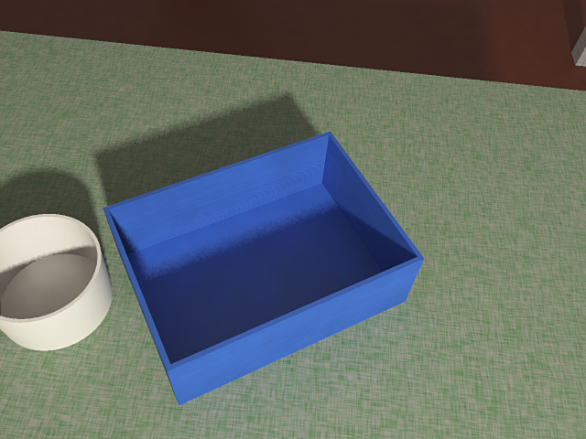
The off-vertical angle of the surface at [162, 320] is 90°.
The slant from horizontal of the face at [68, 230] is 88°.
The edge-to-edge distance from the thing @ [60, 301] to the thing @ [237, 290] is 1.3 centimeters.
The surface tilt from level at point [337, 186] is 90°.
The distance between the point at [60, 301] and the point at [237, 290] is 16.3 centimeters.
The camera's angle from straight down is 36°.
